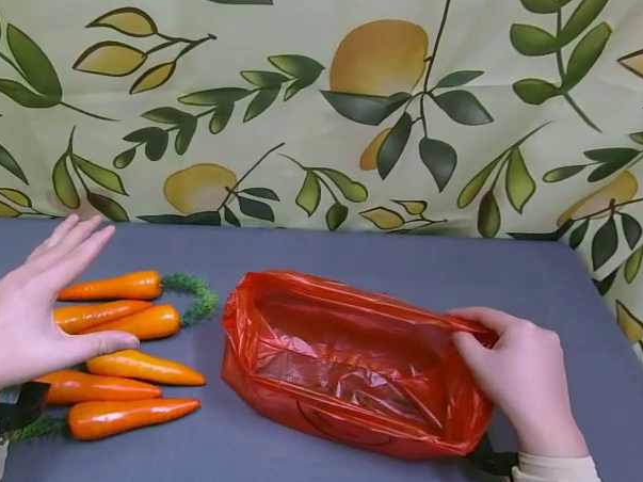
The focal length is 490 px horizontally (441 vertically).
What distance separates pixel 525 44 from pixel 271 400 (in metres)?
0.514

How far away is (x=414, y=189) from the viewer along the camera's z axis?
76.9 cm

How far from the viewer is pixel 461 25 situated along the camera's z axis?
0.543 m

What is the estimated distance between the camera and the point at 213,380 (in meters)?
0.597

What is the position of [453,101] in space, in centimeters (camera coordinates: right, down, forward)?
(15.3, -18.6, 64.3)

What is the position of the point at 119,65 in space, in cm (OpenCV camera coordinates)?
(-21.2, -20.8, 49.6)

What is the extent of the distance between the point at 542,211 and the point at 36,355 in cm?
71.7

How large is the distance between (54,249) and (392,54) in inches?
16.08

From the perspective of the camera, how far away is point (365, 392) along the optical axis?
0.626 m

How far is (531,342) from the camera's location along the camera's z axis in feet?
1.760

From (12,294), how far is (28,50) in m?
0.298

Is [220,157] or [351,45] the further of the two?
[220,157]

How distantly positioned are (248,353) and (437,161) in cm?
39.3

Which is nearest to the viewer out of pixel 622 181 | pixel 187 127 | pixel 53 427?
pixel 53 427

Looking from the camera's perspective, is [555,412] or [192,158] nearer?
[555,412]

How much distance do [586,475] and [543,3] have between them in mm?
493

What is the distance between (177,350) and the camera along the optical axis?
24.00 inches

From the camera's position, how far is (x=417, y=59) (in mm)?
559

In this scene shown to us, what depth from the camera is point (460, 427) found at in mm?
548

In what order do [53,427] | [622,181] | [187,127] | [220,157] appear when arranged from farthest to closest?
[622,181], [220,157], [187,127], [53,427]

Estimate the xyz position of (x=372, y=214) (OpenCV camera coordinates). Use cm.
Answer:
(7.7, -4.5, 81.8)

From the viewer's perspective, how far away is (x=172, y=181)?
68.9 cm
